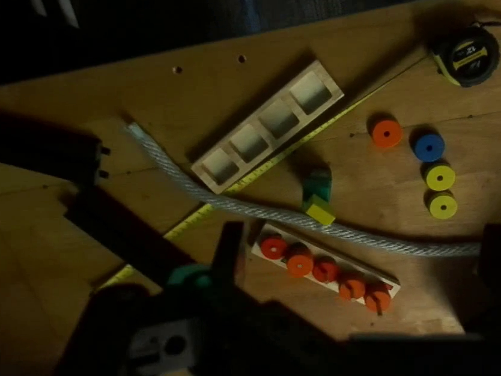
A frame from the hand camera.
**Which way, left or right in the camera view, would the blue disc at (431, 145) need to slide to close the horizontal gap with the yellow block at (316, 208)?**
left

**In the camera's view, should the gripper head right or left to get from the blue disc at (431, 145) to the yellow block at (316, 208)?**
left

